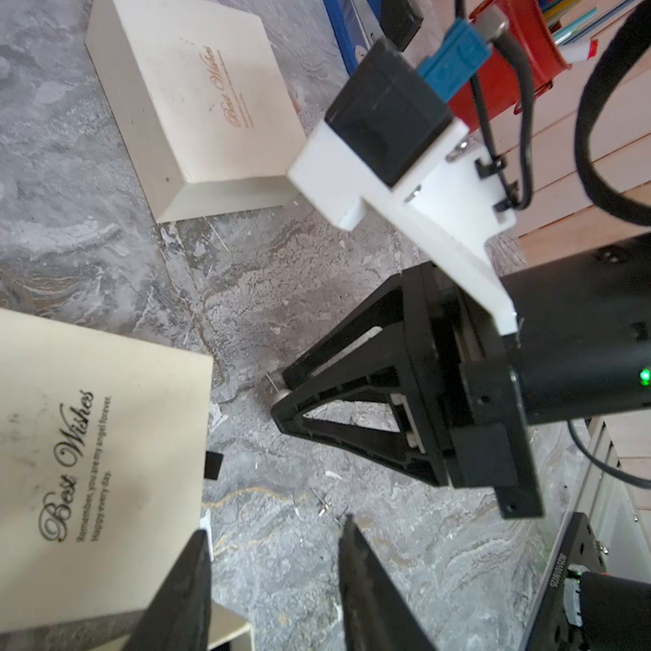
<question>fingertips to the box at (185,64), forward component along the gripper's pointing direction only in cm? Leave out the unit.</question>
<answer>13.9</answer>
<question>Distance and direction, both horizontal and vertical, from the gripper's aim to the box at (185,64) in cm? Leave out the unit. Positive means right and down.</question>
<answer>[-4.1, -11.6]</answer>
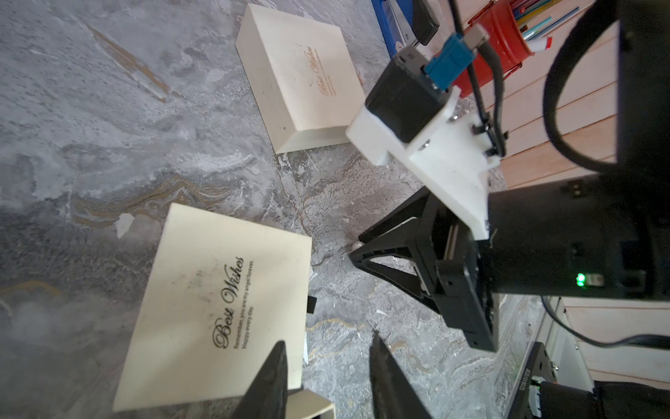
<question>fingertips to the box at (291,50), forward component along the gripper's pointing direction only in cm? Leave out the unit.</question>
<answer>14.7</answer>
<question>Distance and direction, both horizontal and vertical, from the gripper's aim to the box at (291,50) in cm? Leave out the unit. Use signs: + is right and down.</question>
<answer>[-2.8, -11.1]</answer>
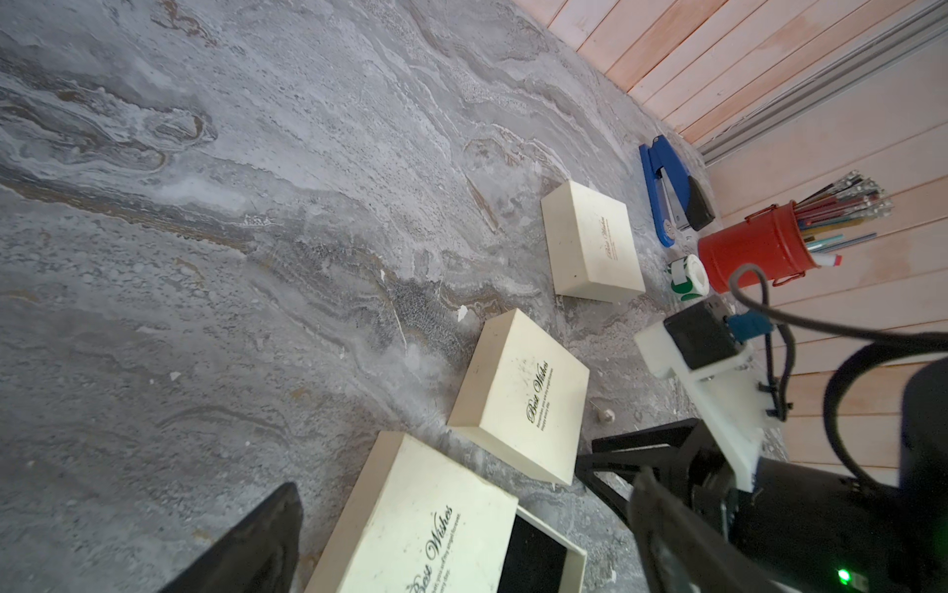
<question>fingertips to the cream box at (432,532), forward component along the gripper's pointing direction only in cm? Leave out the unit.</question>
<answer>3.0</answer>
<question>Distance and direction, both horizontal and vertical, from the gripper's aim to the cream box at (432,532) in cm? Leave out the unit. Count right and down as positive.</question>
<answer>[-1.5, 7.0]</answer>
